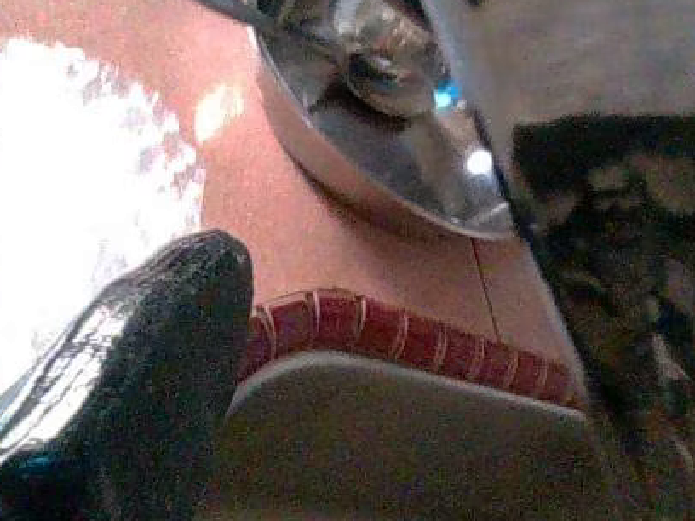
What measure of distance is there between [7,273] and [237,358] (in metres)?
0.070

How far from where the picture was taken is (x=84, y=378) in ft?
0.216

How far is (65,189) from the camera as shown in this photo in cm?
16.2

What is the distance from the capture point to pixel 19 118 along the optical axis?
0.551ft

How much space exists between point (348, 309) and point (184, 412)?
0.539 feet

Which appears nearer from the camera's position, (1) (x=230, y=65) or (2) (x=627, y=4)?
(2) (x=627, y=4)

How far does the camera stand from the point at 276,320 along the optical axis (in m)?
0.221

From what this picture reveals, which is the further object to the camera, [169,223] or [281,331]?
[281,331]

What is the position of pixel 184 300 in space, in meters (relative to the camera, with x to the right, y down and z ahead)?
(-0.019, 0.004, 0.081)

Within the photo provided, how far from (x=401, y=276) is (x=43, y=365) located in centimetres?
20.9

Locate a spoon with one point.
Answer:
[225,0]

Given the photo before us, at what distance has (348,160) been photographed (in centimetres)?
24.6

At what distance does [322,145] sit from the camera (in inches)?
9.81

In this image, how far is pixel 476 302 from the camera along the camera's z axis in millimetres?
291

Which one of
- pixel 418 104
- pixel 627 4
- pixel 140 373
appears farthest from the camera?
pixel 418 104

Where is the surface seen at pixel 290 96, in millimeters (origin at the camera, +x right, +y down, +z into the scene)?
(-21, -60, 250)

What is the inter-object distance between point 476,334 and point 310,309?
81 millimetres

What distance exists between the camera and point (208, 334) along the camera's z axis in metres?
0.086
